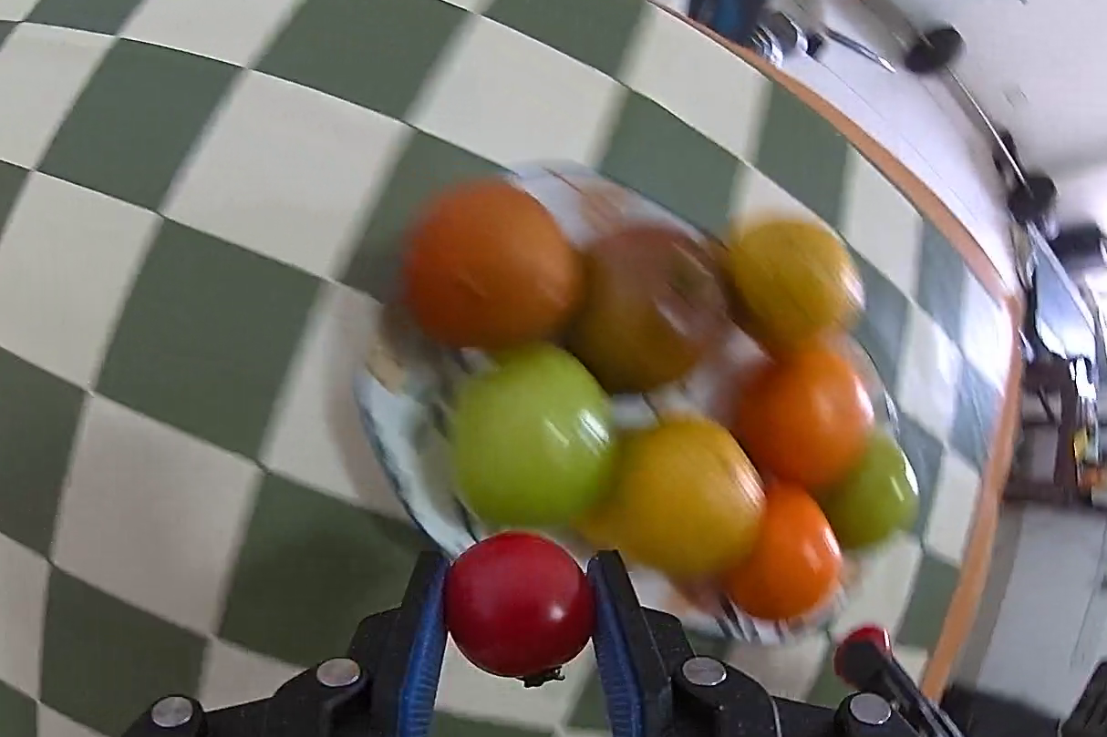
To reach the oval floral plate located at (407, 382) in this image, which way should the tomato located at (518, 596) go vertically?
Answer: up
Can you confirm whether the tomato located at (518, 596) is wider than 6 cm?
Answer: no
The oval floral plate located at (407, 382) stays put; to reach it, must the tomato located at (518, 596) move farther from the camera or closer to it?
Answer: farther
